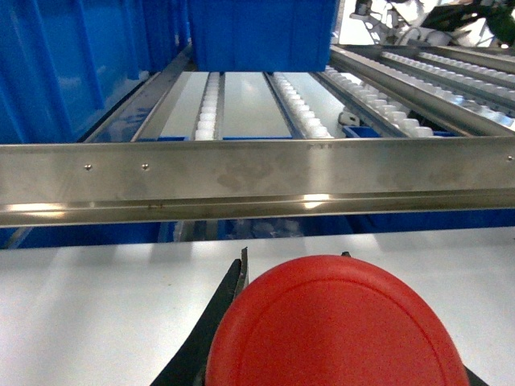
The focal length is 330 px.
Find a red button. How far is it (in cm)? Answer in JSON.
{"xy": [327, 321], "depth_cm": 6.3}
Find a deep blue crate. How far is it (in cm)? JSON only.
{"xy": [238, 35], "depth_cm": 73.1}
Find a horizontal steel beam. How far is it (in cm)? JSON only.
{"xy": [143, 181], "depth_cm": 33.9}
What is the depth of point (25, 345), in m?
0.341
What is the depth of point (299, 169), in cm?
35.2
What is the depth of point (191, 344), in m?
0.068
